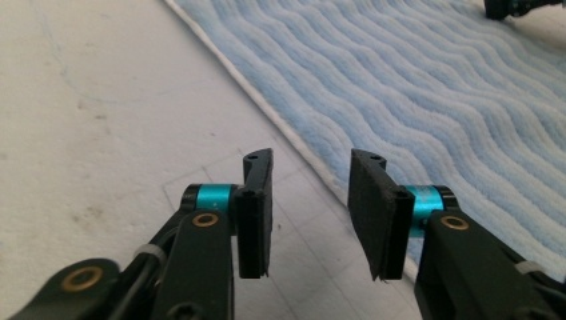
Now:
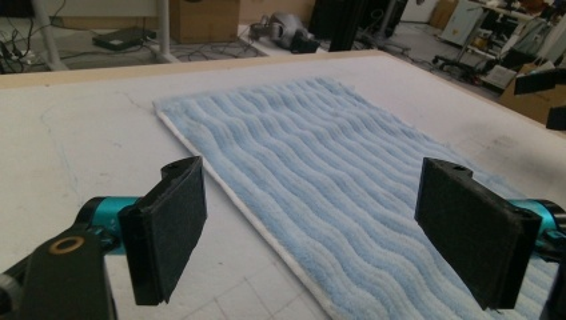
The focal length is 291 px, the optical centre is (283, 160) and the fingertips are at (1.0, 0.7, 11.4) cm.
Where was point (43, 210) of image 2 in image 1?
[24, 76]
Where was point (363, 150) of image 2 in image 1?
[398, 25]
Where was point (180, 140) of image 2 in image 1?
[174, 9]
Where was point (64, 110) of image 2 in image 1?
out of view
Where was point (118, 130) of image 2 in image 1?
[106, 1]
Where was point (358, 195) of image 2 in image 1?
[383, 72]
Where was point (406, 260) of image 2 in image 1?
[433, 138]
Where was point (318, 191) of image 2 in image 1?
[333, 65]
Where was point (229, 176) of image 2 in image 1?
[228, 48]
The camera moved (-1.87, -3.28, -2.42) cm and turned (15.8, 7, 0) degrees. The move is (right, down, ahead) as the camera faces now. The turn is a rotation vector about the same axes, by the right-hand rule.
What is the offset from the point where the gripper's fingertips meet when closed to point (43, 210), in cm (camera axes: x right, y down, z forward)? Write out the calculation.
Same point in image 1: (24, 76)
Lens distortion: small
With the camera's turn undone = (24, 76) rotated by (-15.8, -7, 0) degrees = (-34, 153)
Shift in x = -34 - 43 = -77 px
Pixels from centre = -34 - 283 = -317 px
Depth = (focal length * move right - pixels from centre * move ahead) / shift = (291 * (-1.87) - (-317) * (-2.42)) / (-77) = (-544.17 - 767.14) / (-77) = -1311.31 / (-77) = 17.0 cm
Right of the camera ≈ -14.2 cm
Down from the camera ≈ 3.0 cm
Offset = (right, down, depth) - fingertips = (-14.2, 3.0, 17.0) - (1.0, 0.7, 11.4) = (-15.2, 2.3, 5.6) cm
Between the fingers? no
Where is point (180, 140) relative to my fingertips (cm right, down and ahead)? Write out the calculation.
Same point in image 1: (174, 9)
Lens distortion: small
With the camera's turn undone = (174, 9) rotated by (-15.8, -7, 0) degrees = (144, 95)
Shift in y = 95 - 140 = -45 px
Pixels from centre = 95 - 160 = -65 px
Depth = (focal length * move down - pixels from centre * move ahead) / shift = (291 * (-3.28) - (-65) * (-2.42)) / (-45) = (-954.48 - 157.3) / (-45) = -1111.78 / (-45) = 24.7 cm
Right of the camera = (x - centre x) * depth / focal length = (180 - 283) * 24.7 / 291 = -8.7 cm
Down from the camera = (y - centre y) * depth / focal length = (140 - 160) * 24.7 / 291 = -1.7 cm
Offset = (right, down, depth) - fingertips = (-8.7, -1.7, 24.7) - (1.0, 0.7, 11.4) = (-9.7, -2.4, 13.3) cm
Between the fingers? no
